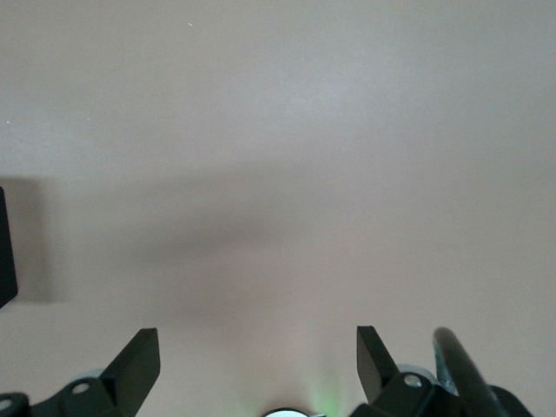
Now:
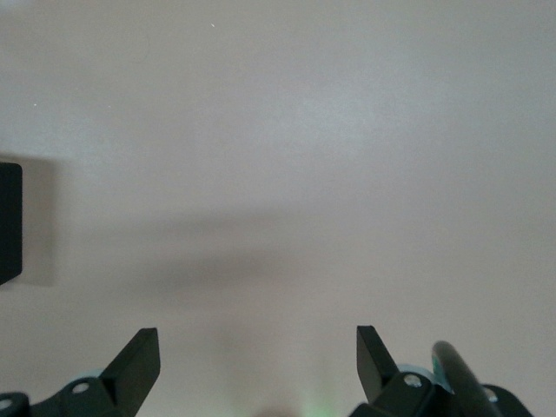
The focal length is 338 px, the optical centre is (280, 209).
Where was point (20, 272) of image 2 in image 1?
[16, 294]
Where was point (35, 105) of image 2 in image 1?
[8, 122]
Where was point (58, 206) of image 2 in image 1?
[47, 225]
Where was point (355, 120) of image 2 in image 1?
[346, 117]
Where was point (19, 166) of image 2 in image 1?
[2, 188]
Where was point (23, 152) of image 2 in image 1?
[2, 173]
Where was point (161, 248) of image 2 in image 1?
[158, 259]
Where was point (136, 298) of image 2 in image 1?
[138, 309]
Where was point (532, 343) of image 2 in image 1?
[525, 321]
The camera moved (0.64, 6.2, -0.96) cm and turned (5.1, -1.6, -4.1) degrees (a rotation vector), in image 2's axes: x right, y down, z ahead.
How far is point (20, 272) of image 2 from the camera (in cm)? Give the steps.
Match in image 1: (16, 294)
Lens distortion: small
Without the rotation = (16, 294) rotated by (-5.1, 1.6, 4.1) degrees = (18, 305)
Shift in y = 305 - 272 = 33 px
Pixels from centre = 305 - 209 = 96 px
Depth = (focal length * move down - pixels from centre * move ahead) / shift = (338 * 6.2 - 96 * (-0.96)) / 33 = (2095.6 - (-92.16)) / 33 = 2187.76 / 33 = 66.3 cm
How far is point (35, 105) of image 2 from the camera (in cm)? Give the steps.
Match in image 1: (8, 122)
Lens distortion: small
Without the rotation = (8, 122) rotated by (-5.1, 1.6, 4.1) degrees = (34, 137)
Shift in y = 137 - 105 = 32 px
Pixels from centre = 137 - 209 = -72 px
Depth = (focal length * move down - pixels from centre * move ahead) / shift = (338 * 6.2 - (-72) * (-0.96)) / 32 = (2095.6 - 69.12) / 32 = 2026.48 / 32 = 63.3 cm
